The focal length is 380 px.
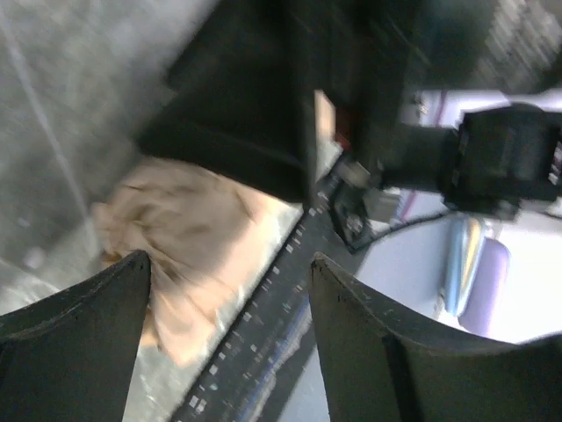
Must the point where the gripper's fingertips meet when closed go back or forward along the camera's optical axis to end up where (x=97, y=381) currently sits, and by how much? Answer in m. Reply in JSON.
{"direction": "back", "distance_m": 0.057}

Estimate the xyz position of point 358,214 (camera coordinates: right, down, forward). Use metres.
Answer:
(0.073, 0.003, 0.368)

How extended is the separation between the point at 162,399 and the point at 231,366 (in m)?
0.058

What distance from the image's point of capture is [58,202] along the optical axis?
148mm

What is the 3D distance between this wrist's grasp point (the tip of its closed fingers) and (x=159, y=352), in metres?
0.098

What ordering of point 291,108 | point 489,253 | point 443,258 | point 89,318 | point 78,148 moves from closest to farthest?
point 89,318 < point 291,108 < point 78,148 < point 489,253 < point 443,258

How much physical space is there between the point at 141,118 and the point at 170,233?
5.9 cm

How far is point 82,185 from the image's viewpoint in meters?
0.156

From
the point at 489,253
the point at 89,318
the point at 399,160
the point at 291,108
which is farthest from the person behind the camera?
the point at 489,253

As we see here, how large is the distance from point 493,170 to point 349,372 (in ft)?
0.857

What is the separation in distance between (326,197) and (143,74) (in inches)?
7.67

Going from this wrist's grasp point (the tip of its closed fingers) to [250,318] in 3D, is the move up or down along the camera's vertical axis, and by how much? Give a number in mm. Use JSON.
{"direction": "down", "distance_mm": 59}

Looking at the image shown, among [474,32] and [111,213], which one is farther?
[111,213]

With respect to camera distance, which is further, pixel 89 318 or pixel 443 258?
pixel 443 258

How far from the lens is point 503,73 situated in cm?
10.1

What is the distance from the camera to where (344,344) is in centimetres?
9.5

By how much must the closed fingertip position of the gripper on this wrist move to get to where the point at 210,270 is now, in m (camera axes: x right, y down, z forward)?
(-0.010, 0.007, 0.010)

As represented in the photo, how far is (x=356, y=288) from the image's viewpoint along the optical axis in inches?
4.15

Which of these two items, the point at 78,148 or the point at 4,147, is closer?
the point at 4,147

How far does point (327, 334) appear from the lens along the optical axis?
113 millimetres

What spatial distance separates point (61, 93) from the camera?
0.469 feet

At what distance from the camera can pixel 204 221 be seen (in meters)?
0.161

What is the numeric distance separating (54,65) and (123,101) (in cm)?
3.2

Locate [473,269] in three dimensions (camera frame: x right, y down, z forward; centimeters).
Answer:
(32.8, 10.0, 67.9)

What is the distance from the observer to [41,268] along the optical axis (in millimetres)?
148

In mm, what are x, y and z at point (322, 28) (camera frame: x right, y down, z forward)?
(9, -41, 87)

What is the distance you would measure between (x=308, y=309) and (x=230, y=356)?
9.6 centimetres
